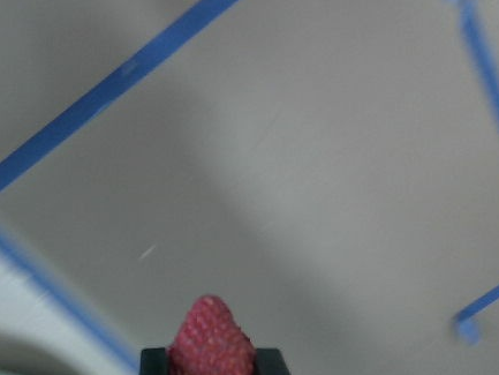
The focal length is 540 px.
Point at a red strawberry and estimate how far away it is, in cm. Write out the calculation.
Pixel: (209, 353)
Edge pixels: (168, 359), (252, 359)
Size in the image = 252 − 168 = 84 px
Real size ≈ 2.3 cm
Depth = focal length × real size ÷ size in the image = 540 × 2.3 ÷ 84 = 14.8 cm
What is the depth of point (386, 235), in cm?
28.8
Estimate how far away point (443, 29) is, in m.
0.25
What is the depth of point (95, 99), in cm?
22.7
